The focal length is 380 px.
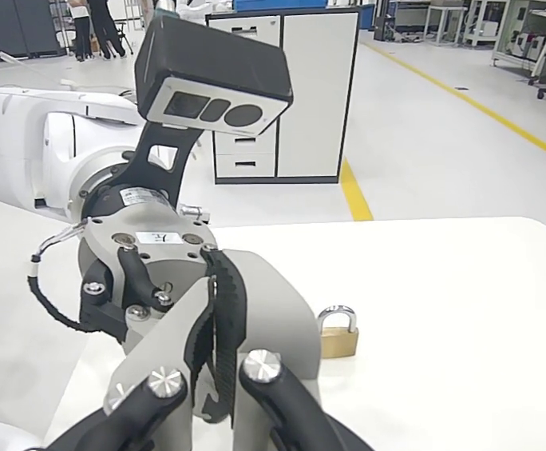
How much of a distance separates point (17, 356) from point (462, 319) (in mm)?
1428

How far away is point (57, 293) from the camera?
152.5cm

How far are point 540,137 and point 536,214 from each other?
134.4 cm

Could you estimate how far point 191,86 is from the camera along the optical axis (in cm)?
16.0

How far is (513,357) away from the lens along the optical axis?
1.250 feet

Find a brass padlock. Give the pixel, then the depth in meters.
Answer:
(338,341), 0.370 meters

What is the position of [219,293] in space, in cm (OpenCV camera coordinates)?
(-1.5, 1.9, 11.1)

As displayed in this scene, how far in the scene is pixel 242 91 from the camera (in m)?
0.17

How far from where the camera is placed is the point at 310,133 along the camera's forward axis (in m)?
2.32

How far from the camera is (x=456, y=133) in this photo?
3.34m

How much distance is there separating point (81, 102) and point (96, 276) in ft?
0.58

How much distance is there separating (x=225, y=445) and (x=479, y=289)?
337mm

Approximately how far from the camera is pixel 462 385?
353mm

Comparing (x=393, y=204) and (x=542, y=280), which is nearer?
(x=542, y=280)

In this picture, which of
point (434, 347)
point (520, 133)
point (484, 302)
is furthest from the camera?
point (520, 133)

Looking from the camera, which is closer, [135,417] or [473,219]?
[135,417]

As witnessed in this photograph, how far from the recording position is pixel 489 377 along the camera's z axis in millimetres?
362

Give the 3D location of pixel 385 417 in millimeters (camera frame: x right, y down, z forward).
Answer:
(96, 159, 320)
